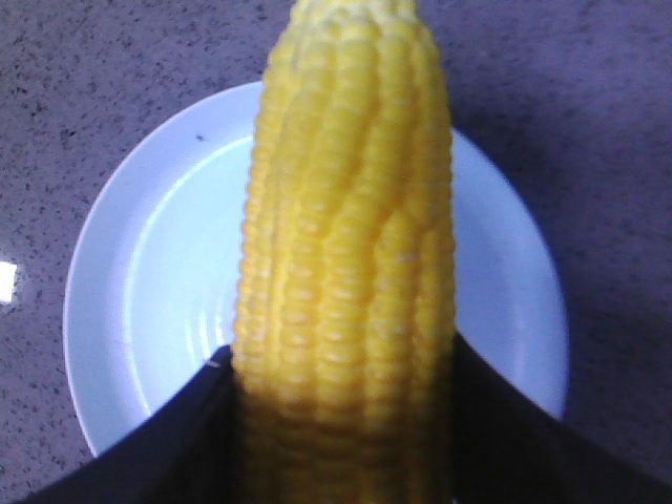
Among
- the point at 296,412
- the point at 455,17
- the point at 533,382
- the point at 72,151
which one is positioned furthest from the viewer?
the point at 72,151

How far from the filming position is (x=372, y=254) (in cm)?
8.8

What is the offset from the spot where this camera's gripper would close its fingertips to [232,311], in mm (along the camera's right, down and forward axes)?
(-43, -4, 89)

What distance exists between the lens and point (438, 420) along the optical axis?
80 millimetres

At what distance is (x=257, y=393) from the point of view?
91mm

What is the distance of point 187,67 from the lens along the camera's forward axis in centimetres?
22.2

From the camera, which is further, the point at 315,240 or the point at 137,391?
the point at 137,391

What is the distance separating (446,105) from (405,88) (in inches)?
0.42

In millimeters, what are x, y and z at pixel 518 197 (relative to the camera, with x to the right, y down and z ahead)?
(62, -14, 173)

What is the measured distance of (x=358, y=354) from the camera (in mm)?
85

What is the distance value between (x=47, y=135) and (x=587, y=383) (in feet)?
0.795

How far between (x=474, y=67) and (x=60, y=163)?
180mm

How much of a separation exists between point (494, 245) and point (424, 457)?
12.4 centimetres

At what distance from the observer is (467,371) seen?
0.301 ft

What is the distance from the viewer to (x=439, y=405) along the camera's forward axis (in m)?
0.085

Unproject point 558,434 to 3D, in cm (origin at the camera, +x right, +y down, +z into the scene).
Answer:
(3.2, 2.7, 7.3)

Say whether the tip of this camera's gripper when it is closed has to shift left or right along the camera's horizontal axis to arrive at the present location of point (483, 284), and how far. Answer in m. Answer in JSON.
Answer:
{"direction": "right", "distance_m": 0.051}

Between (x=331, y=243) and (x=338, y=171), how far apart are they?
1.2 centimetres

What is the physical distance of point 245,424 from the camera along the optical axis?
81mm

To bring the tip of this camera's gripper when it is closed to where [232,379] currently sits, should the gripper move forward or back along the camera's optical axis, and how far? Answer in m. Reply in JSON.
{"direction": "back", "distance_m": 0.023}

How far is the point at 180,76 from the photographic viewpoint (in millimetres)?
222

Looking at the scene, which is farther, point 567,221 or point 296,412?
point 567,221

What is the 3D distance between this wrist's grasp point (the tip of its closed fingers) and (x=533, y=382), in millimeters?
88

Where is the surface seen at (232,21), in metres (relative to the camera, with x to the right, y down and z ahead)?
(-0.042, -0.092, 0.220)

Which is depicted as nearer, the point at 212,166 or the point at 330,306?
the point at 330,306

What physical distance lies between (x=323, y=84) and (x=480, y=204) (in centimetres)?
10.5

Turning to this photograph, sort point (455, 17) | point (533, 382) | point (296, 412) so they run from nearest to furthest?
point (296, 412)
point (533, 382)
point (455, 17)
